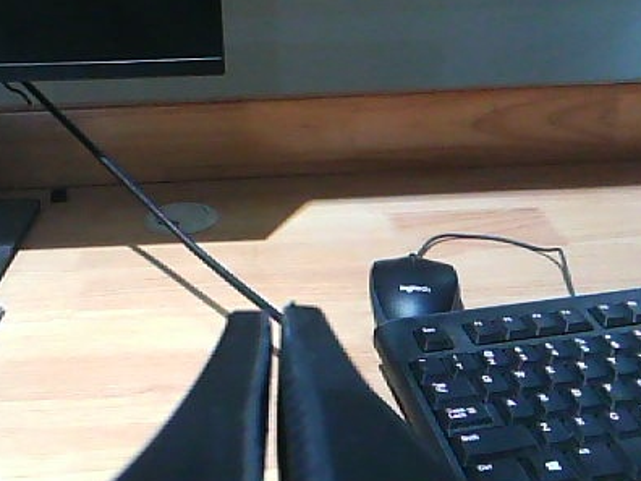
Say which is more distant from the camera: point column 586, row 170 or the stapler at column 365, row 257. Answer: I can't see the stapler here.
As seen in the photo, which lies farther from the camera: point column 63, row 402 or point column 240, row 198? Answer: Point column 240, row 198.
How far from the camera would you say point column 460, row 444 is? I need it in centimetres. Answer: Approx. 42.7 centimetres.
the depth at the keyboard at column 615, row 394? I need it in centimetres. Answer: Approx. 46.4 centimetres.
